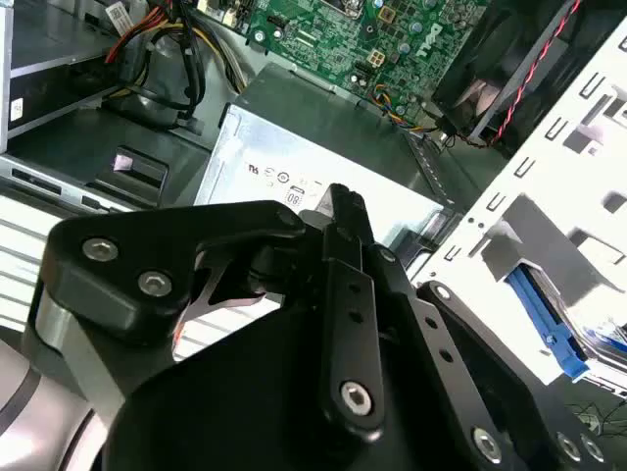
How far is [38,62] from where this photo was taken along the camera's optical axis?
0.721ft

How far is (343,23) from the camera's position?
29.8cm

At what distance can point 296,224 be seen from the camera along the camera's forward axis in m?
0.114

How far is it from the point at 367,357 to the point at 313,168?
0.507 ft

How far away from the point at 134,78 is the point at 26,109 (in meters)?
0.118

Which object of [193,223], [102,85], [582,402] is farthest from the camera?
[582,402]

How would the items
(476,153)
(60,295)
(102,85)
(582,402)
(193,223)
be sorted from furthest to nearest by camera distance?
(582,402)
(102,85)
(476,153)
(193,223)
(60,295)

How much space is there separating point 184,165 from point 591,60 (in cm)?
28.2

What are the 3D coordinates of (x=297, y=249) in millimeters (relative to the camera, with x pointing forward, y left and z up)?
(112, 4, -5)

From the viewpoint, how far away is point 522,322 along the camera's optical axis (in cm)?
48.2

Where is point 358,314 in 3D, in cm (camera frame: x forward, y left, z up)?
(8.3, -1.0, -1.7)

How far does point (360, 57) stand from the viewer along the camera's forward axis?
0.312 m

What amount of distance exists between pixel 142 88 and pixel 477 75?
26.7 cm

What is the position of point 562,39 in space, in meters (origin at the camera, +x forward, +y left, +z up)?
(0.174, -0.114, 0.088)

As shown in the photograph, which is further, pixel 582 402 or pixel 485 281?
pixel 582 402

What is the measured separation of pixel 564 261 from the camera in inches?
12.04

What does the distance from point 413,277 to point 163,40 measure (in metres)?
0.273

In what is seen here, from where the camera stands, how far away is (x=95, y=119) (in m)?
0.321

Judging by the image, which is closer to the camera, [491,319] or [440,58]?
[440,58]

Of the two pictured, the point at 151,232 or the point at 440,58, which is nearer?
the point at 151,232

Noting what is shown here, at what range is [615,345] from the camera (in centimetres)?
32.8

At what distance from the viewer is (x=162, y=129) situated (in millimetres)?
355

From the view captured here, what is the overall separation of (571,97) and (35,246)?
30.3 cm
